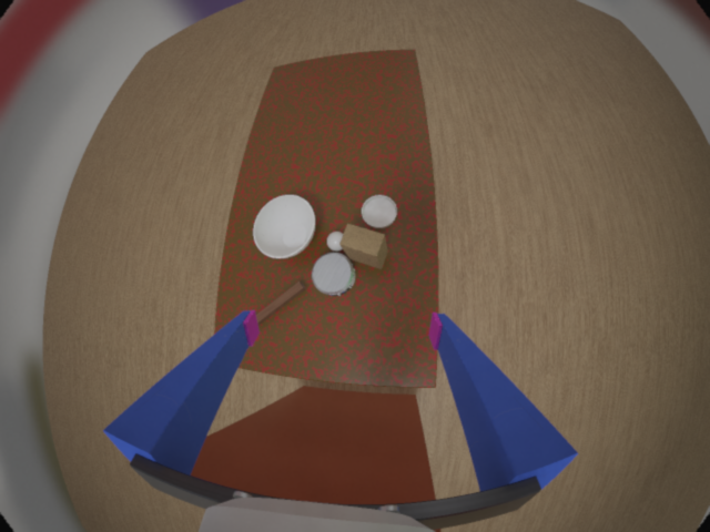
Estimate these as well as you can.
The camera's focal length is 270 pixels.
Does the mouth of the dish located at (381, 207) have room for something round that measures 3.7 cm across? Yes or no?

yes

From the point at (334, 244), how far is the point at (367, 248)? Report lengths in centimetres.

10.9 cm

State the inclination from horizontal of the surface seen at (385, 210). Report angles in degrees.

0°

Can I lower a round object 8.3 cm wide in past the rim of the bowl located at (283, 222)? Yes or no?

yes

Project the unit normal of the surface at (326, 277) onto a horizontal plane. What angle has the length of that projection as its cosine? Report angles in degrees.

90°

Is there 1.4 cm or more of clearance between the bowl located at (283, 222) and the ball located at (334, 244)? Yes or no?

yes

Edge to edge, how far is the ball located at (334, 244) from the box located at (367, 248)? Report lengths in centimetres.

1.7 cm

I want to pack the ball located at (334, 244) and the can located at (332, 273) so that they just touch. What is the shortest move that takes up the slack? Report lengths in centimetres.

0.7 cm

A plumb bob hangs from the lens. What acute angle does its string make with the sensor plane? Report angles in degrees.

74°

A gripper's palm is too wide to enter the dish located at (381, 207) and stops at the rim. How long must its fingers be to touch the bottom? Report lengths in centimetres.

0.9 cm

